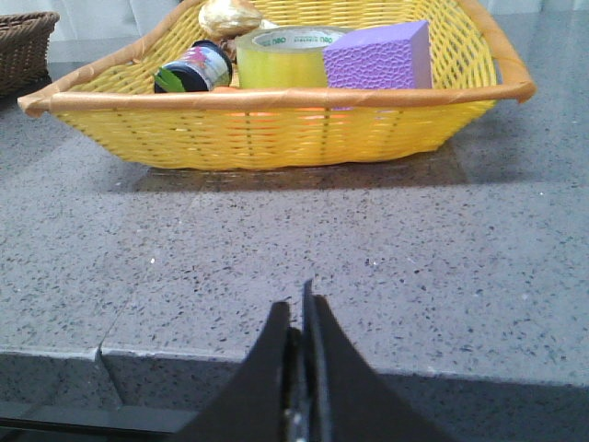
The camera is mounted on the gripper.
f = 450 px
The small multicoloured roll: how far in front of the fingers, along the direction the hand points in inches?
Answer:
11.0 inches
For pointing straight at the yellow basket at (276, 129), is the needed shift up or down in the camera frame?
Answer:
up
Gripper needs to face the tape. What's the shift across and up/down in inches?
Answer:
left 0.5 inches; up 2.3 inches
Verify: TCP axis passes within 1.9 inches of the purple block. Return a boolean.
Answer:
false
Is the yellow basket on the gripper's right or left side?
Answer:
left
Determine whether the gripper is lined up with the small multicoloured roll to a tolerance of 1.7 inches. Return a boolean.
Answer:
false
